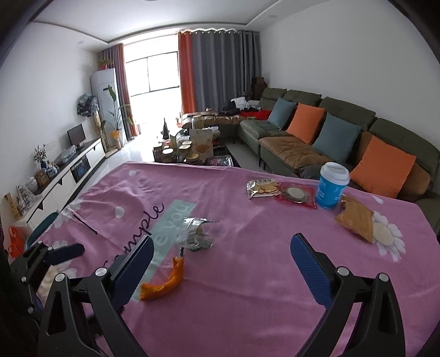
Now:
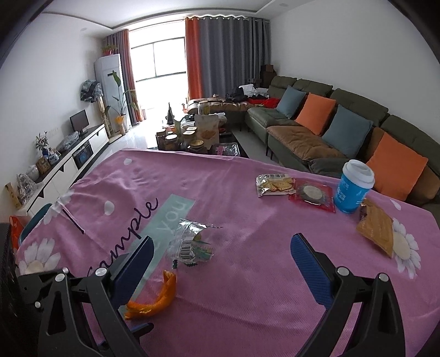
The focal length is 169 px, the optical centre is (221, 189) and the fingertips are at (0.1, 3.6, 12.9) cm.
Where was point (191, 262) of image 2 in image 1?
[196, 247]
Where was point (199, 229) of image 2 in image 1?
[201, 222]
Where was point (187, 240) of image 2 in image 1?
[192, 230]
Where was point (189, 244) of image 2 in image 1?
[194, 232]
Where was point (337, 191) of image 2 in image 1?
[318, 190]
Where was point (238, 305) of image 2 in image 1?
[236, 282]
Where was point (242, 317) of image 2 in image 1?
[239, 291]
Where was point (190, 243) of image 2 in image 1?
[194, 231]
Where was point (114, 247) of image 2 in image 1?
[127, 243]
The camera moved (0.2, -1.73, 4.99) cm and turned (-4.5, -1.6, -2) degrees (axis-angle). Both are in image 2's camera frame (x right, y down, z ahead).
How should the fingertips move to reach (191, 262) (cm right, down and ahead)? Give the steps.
In image 1: (196, 247)
Lens distortion: too large to triangulate
Depth ~ 15.1 cm
Right of the camera ~ -2.9 cm
Down from the camera ~ 7.0 cm
From the fingertips = (right, down, depth) - fingertips = (-2.9, 7.0, 15.1) - (0.1, 3.6, 12.9) = (-3.0, 3.4, 2.2) cm
Would the fingertips close on that exact spot? no
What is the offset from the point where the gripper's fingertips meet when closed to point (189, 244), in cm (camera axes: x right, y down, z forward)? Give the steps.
In image 1: (194, 232)
Lens distortion: small
Without the rotation = (194, 232) rotated by (4.5, 1.6, 2) degrees = (198, 217)
Disparity in y = 217 - 244 = -27 px
Pixels from centre = 217 - 189 = 28 px
Depth = (focal length * move down - pixels from centre * move ahead) / disparity = (169 * (-1.73) - 28 * 4.99) / (-27) = (-292.37 - 139.72) / (-27) = -432.09 / (-27) = 16.0 cm
Right of the camera ~ -3.2 cm
Down from the camera ~ 5.4 cm
From the fingertips = (right, down, depth) - fingertips = (-3.2, 5.4, 16.0) - (0.1, 3.6, 12.9) = (-3.3, 1.8, 3.1) cm
Would the fingertips close on that exact spot? no
